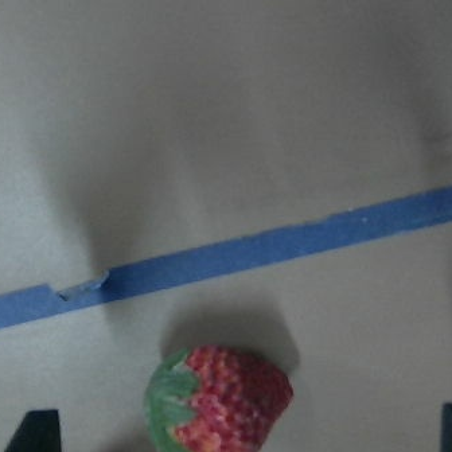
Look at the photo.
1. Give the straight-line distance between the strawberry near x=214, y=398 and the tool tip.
Approx. 1.7 cm
